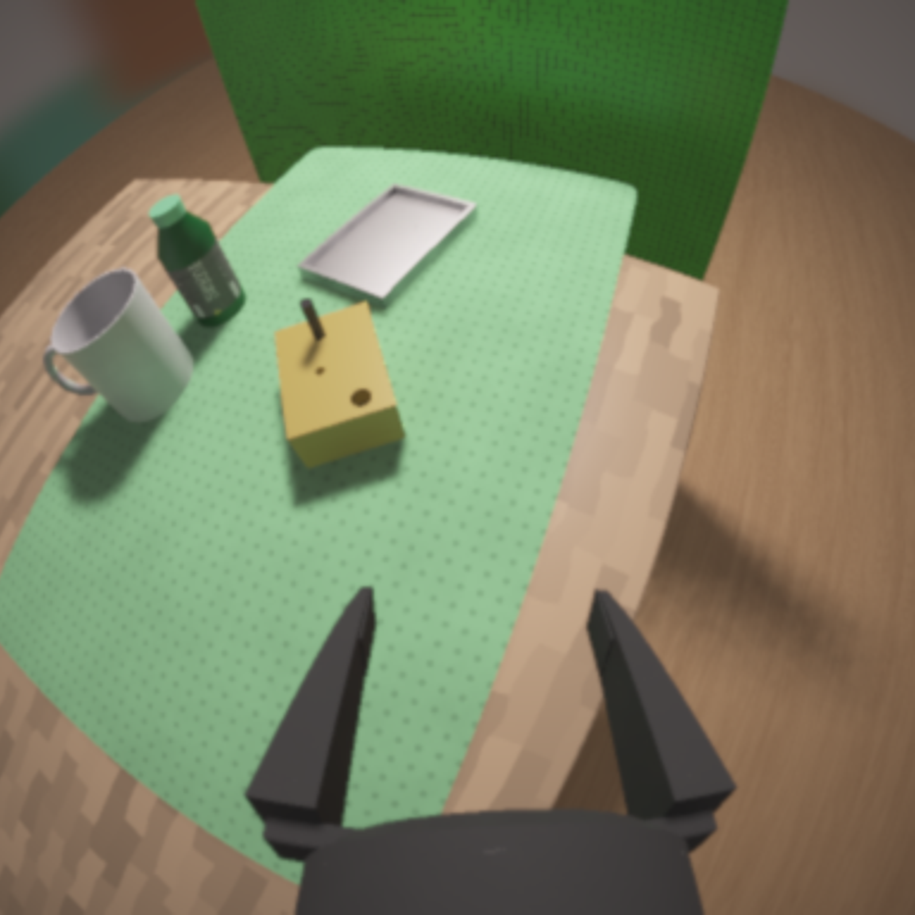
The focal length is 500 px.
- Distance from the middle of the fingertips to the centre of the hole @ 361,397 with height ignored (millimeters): 171 mm
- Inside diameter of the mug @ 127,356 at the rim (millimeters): 85 mm
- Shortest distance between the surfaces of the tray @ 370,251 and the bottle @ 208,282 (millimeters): 57 mm
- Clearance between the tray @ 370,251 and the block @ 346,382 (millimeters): 32 mm
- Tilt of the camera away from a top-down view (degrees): 28 deg
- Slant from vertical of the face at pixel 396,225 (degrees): 90 deg
